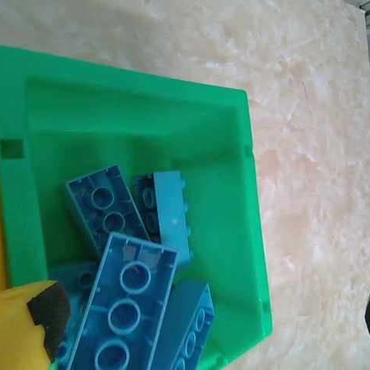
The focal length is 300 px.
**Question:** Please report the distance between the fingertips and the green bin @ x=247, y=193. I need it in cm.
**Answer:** 8.5 cm.

